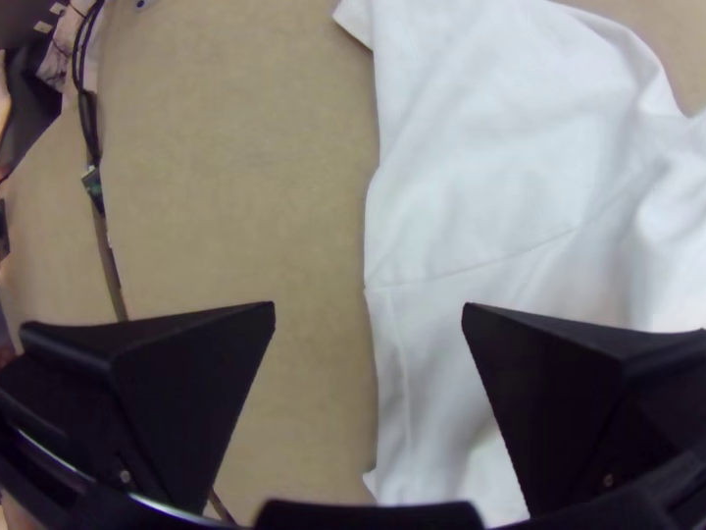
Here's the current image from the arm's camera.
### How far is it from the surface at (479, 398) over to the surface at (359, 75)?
~18.7 cm

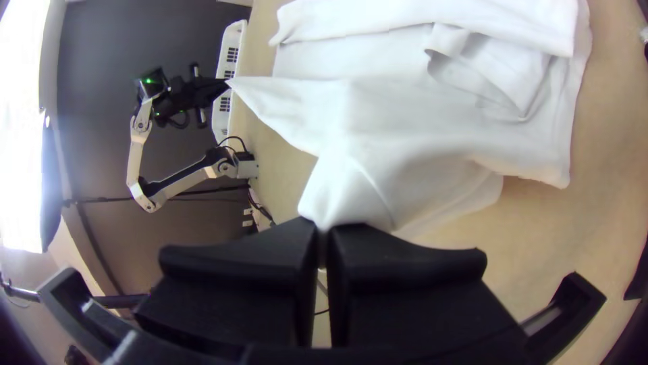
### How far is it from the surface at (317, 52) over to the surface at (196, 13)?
~144.8 cm

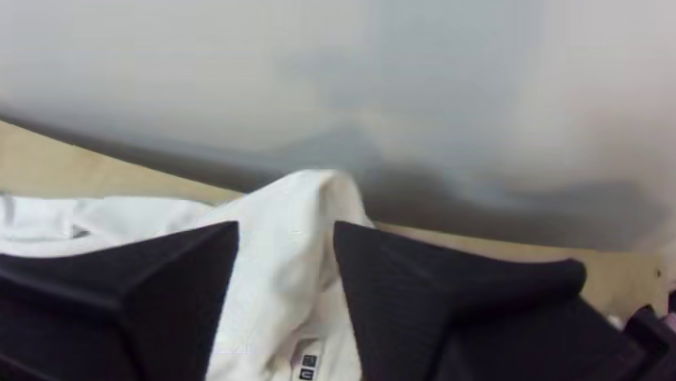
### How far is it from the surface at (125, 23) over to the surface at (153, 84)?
~6.6 cm

